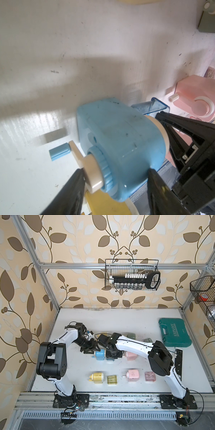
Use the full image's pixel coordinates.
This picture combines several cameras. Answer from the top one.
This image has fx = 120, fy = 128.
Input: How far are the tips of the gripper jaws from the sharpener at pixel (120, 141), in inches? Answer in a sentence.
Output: The sharpener at pixel (120, 141) is located 1.1 inches from the end effector's fingertips.
